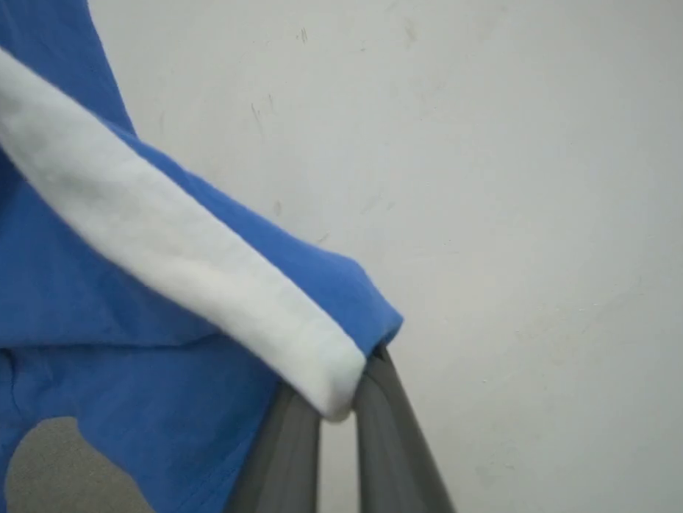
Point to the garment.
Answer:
(56, 288)

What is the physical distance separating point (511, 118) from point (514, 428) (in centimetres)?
30.5

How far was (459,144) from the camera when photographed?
1.059 feet

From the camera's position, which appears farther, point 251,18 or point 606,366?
point 251,18

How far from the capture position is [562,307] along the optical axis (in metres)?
0.33

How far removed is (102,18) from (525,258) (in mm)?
566

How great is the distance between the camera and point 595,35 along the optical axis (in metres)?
0.27

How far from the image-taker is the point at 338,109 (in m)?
0.36

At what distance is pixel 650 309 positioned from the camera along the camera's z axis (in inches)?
12.12

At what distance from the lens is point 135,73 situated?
436mm

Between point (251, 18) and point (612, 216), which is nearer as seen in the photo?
point (612, 216)

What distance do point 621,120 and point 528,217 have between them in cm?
9.9

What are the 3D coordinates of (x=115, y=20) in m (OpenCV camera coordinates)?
(-0.279, -0.290, 0.431)

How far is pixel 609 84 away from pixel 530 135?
6.5cm

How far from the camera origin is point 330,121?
0.36 m

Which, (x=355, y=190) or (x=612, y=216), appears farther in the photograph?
(x=355, y=190)

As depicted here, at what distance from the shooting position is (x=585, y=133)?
0.29 m

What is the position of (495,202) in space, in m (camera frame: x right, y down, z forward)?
(0.137, -0.048, 0.321)
